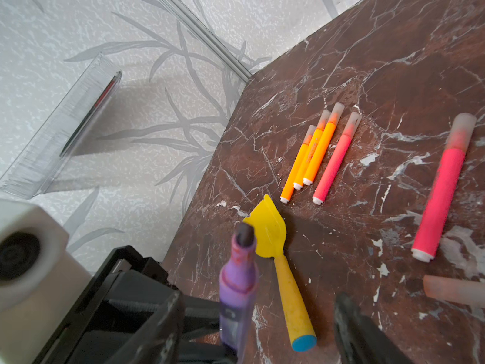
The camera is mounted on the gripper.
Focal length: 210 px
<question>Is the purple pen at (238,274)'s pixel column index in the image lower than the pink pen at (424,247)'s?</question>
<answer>yes</answer>
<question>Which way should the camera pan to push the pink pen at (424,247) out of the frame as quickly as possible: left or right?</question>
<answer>left</answer>
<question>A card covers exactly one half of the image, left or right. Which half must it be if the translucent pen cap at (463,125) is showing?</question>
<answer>left</answer>
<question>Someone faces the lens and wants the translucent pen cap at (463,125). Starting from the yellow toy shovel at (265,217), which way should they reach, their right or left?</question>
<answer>left</answer>
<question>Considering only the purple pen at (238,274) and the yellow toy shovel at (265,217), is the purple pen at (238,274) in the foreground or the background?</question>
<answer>the foreground</answer>
